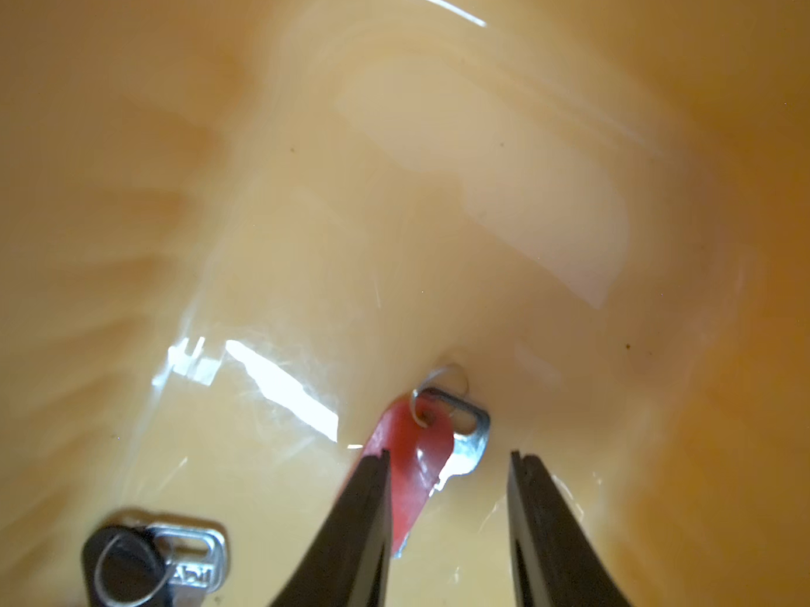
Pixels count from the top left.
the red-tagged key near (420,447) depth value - 10.3 cm
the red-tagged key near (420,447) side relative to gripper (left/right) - left
